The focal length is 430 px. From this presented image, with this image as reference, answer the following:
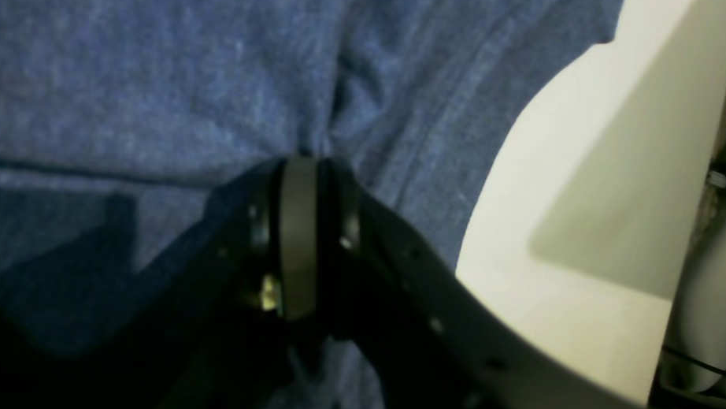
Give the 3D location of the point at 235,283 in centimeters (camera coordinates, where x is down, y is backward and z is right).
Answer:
(1.4, -7.3, -2.2)

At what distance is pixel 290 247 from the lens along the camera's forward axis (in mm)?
92

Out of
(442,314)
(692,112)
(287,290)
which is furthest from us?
(692,112)

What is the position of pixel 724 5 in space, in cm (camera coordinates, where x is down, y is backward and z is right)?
(-9.5, -21.6, 17.3)

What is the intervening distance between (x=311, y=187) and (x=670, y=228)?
0.747 ft

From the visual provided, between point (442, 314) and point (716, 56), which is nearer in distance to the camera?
point (442, 314)

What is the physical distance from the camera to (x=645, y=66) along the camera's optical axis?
0.19 m

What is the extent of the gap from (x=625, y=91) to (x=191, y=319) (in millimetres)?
189

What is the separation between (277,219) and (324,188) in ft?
0.05

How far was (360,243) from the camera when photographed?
8.9 centimetres

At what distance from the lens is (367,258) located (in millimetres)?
84

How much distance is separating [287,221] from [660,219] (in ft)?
0.72

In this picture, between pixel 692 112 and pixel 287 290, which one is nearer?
pixel 287 290

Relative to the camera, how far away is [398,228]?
0.09 metres

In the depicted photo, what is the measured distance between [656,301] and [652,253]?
37mm

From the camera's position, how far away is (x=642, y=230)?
0.730 feet

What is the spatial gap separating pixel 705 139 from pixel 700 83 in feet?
0.12

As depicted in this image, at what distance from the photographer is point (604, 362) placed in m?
0.23

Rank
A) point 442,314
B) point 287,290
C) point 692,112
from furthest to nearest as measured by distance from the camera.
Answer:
point 692,112 > point 287,290 > point 442,314

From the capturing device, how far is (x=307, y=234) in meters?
0.09

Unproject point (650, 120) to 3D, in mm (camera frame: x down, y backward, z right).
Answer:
(-37, -200, 128)

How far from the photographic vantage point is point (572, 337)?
0.674 feet

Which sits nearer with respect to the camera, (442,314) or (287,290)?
(442,314)
